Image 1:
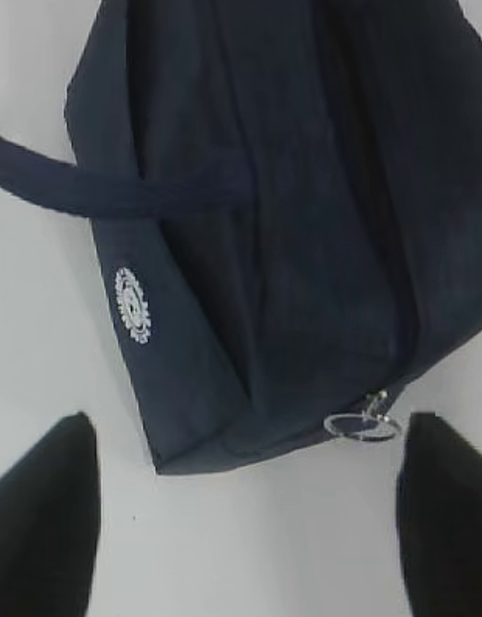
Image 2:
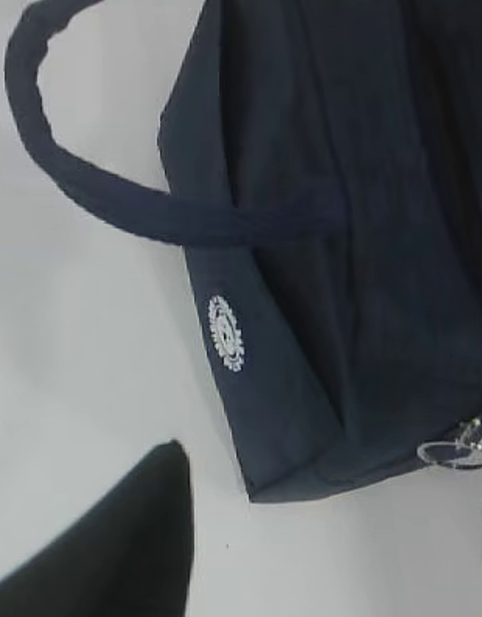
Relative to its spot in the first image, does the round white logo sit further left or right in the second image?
right

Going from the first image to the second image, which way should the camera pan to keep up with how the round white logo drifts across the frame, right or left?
right

